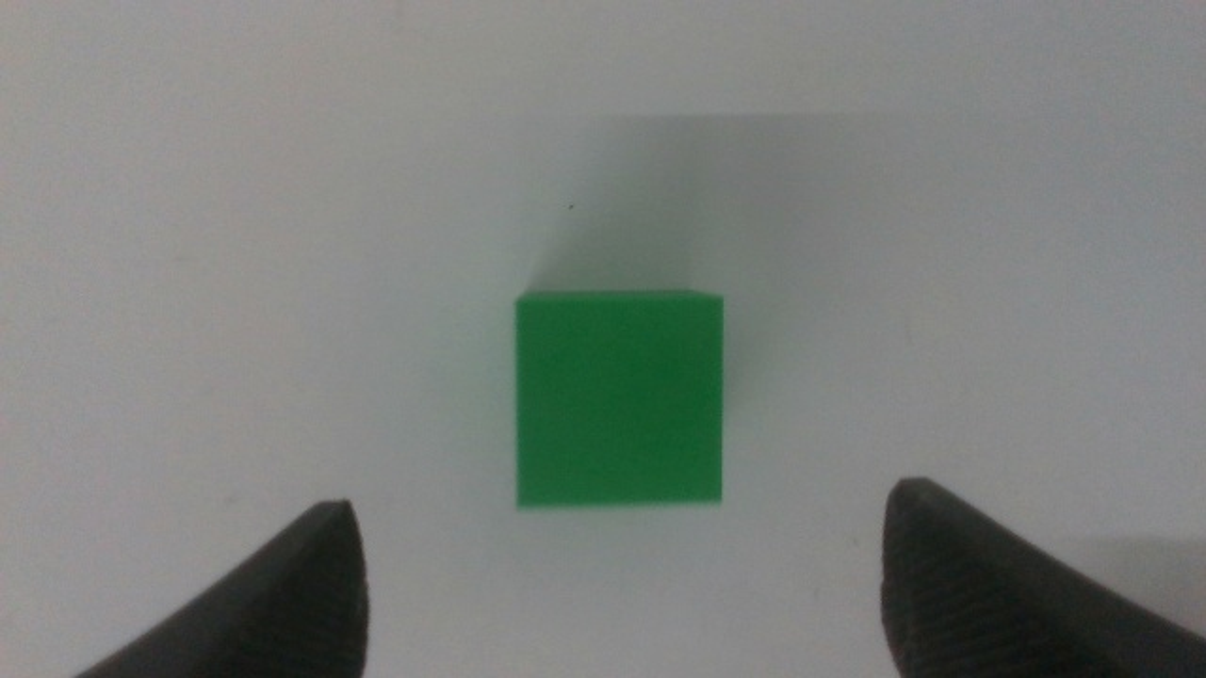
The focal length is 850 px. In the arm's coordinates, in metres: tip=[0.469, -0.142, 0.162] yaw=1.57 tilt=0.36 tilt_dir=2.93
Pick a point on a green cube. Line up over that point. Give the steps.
Green cube: pixel (619, 400)
Where the gripper would land: (602, 461)
Gap right in the image ~ 0.004 m
Gap up in the image ~ 0.014 m
Image right, in the arm's axes = (cos(yaw), sin(yaw)) = (cos(1.57), sin(1.57)) = (0.001, 1.000)
Image up, in the arm's axes = (-sin(yaw), cos(yaw)) = (-1.000, 0.001)
Move = gap right * image right + gap up * image up = 0.004 * (0.001, 1.000) + 0.014 * (-1.000, 0.001) = (-0.014, 0.004) m
Target = tip + move = (0.469, -0.142) + (-0.014, 0.004) = (0.455, -0.138) m
Distance to move = sqrt((-0.014)**2 + 0.004**2) = 0.015 m
Lined up to begin with (within 0.02 m)? 0.015 < 0.02, so yes
